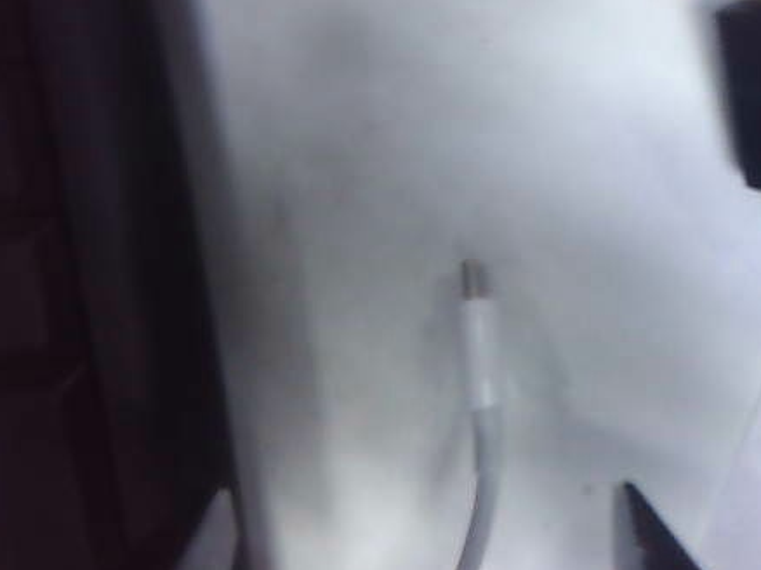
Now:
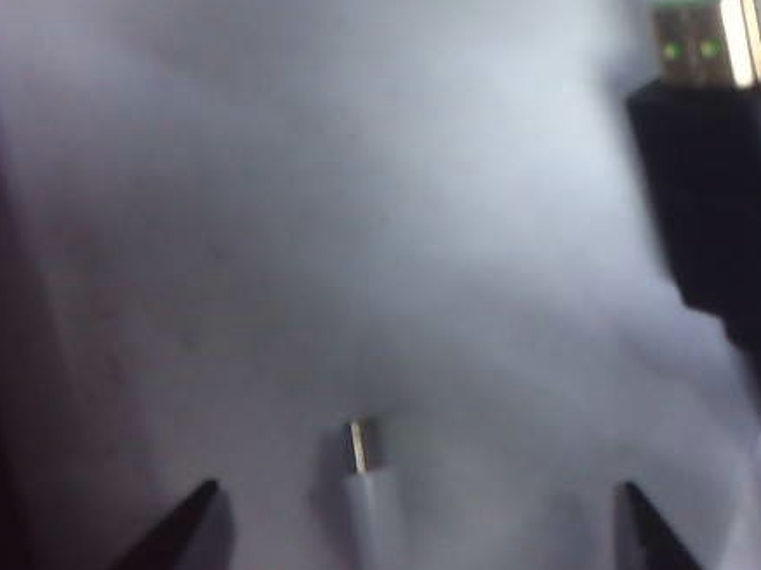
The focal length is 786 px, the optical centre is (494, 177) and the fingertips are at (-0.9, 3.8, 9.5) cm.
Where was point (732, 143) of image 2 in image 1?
out of view
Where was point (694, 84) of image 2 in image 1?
out of view
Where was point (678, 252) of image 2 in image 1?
[745, 138]
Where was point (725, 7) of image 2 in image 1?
out of view
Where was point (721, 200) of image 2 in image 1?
out of view
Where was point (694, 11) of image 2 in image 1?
out of view
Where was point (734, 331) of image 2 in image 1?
out of view
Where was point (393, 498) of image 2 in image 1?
[495, 327]
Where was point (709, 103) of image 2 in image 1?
out of view
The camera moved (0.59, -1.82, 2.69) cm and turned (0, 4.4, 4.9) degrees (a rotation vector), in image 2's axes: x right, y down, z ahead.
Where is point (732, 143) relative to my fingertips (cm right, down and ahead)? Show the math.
In image 1: out of view, so can't triangulate
Estimated depth: about 8.6 cm
Right of the camera = (x - centre x) * depth / focal length = (732 - 494) * 8.6 / 786 = 2.6 cm
Down from the camera = (y - centre y) * depth / focal length = (143 - 177) * 8.6 / 786 = -0.4 cm
Offset = (right, down, depth) - fingertips = (2.6, -0.4, 8.6) - (-0.9, 3.8, 9.5) = (3.5, -4.2, -0.9) cm
Is that point where the fingertips would close? no
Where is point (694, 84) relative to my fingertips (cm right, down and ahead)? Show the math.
In image 1: out of view, so can't triangulate
Estimated depth: about 9.0 cm
Right of the camera = (x - centre x) * depth / focal length = (694 - 494) * 9.0 / 786 = 2.3 cm
Down from the camera = (y - centre y) * depth / focal length = (84 - 177) * 9.0 / 786 = -1.1 cm
Offset = (right, down, depth) - fingertips = (2.3, -1.1, 9.0) - (-0.9, 3.8, 9.5) = (3.2, -4.9, -0.5) cm
Is that point where the fingertips would close? no
